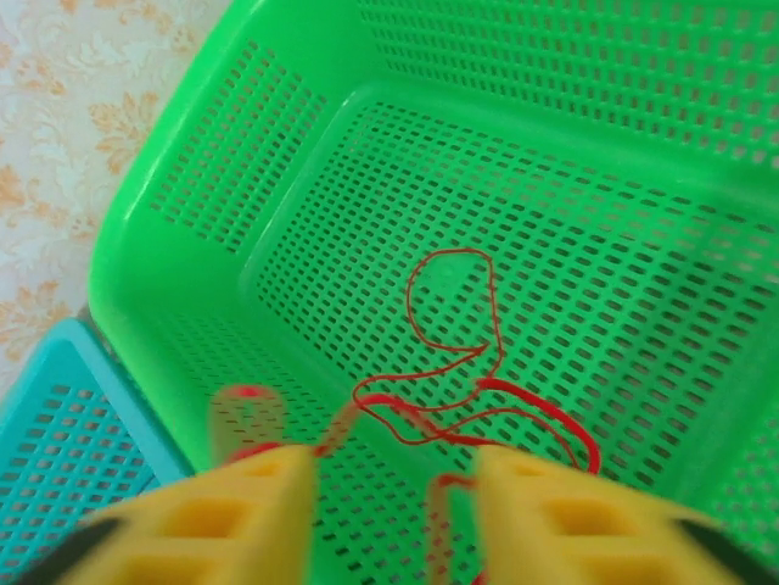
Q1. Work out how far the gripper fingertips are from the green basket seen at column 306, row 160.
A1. 304 mm

